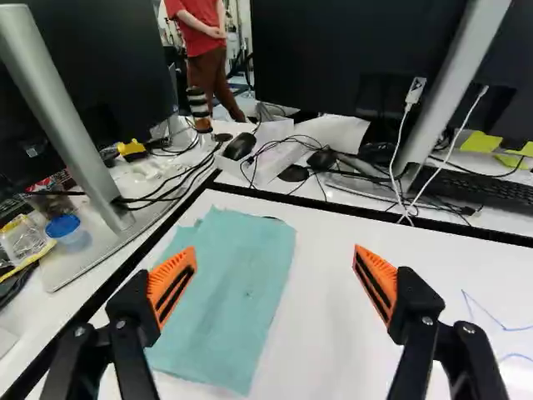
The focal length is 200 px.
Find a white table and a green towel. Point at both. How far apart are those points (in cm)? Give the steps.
White table: pixel (332, 333), depth ≈ 25.8 cm
Green towel: pixel (237, 292), depth ≈ 28.5 cm
Difference in the image plane ≈ 13.6 cm
Depth difference = 28.5 - 25.8 = 2.7 cm
Distance = sqrt(difference in the image plane^2 + depth difference^2) = sqrt(13.6^2 + 2.7^2) = 13.9 cm
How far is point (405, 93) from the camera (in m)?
0.405
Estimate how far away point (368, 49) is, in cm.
38.0
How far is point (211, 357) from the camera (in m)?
0.229
